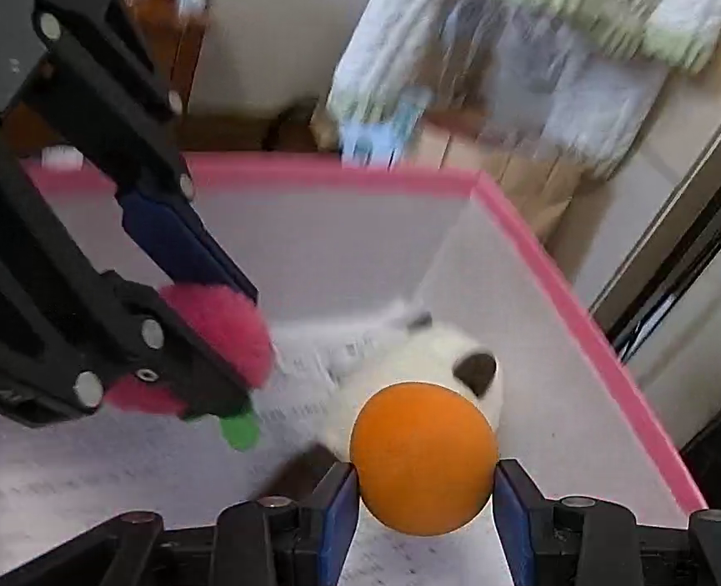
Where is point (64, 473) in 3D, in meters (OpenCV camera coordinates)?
(-0.129, 0.075, 0.239)

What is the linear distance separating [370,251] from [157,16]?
0.82 metres

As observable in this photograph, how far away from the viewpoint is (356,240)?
30.4 cm

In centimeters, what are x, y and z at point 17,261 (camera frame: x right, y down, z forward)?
(-7.0, -0.7, 11.2)

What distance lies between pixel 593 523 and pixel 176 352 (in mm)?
105

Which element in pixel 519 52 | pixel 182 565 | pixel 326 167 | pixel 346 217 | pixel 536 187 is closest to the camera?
pixel 182 565

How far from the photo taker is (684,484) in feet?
0.66

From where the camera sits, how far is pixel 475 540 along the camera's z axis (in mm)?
277

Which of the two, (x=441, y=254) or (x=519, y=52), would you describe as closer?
(x=441, y=254)

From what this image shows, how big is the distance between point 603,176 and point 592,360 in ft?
3.36

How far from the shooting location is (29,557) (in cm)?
20.8

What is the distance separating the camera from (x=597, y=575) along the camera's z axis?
72 mm

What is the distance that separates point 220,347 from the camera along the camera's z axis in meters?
0.17

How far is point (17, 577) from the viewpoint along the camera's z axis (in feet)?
0.22

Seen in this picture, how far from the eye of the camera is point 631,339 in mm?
1055

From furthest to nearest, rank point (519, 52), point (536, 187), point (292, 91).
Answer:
1. point (292, 91)
2. point (519, 52)
3. point (536, 187)

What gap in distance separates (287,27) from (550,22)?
2.023ft

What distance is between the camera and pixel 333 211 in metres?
0.28

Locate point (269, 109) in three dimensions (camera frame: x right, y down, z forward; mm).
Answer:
(-241, -477, 1564)

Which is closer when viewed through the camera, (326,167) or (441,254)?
(326,167)

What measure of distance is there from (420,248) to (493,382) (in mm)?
101

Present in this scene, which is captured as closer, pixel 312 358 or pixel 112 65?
pixel 112 65

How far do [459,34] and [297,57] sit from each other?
0.40 m
